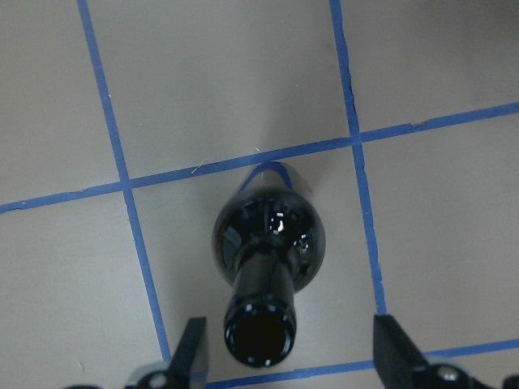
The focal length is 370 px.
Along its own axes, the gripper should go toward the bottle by 1 centimeter left and 3 centimeters up.
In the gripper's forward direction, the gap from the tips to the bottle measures 4 centimeters.
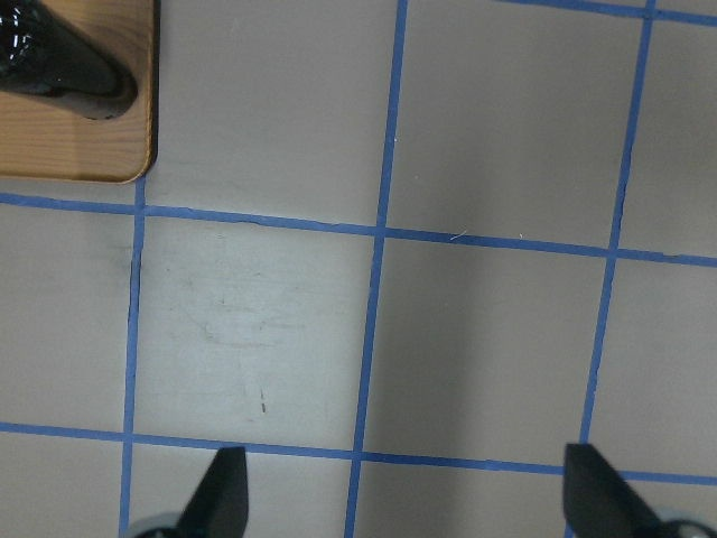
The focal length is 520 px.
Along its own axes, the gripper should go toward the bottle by 23 centimeters left and 18 centimeters up.
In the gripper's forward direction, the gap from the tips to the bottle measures 22 centimeters.
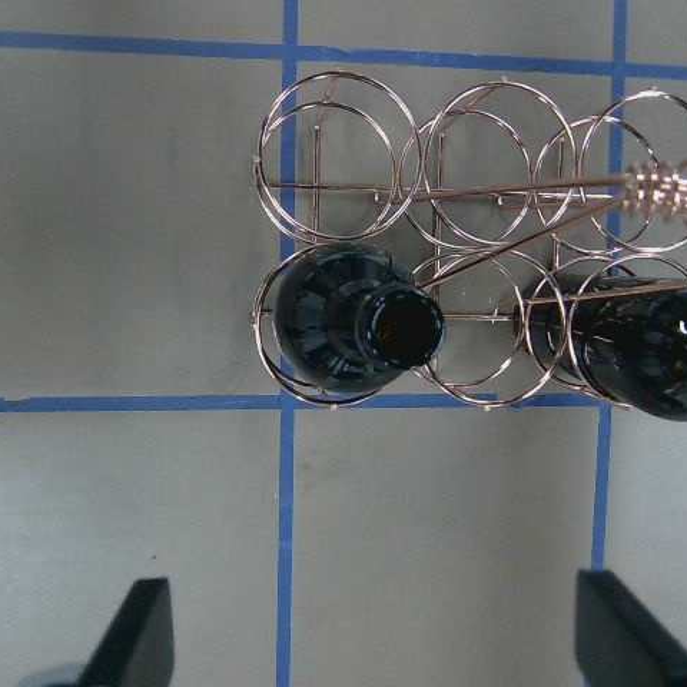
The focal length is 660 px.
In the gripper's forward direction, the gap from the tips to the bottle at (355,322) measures 7 centimeters.
